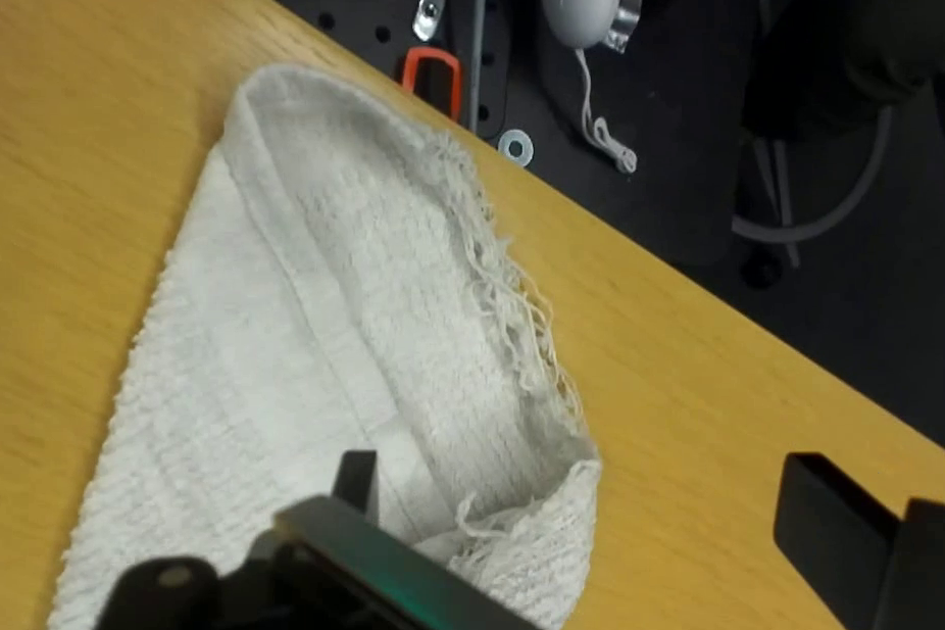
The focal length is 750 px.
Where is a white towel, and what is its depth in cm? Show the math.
Position in the image: (313, 347)
Edges: (121, 382), (593, 532)
Size in the image = √((593 − 121)² + (532 − 382)²) = 495 px
Physical size ≈ 15.1 cm
Depth = focal length × physical size ÷ size in the image = 750 × 15.1 ÷ 495 = 22.9 cm
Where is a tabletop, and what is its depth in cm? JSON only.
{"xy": [702, 530], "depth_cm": 29.4}
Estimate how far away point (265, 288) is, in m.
0.23
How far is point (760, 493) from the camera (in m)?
0.30
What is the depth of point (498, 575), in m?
0.23
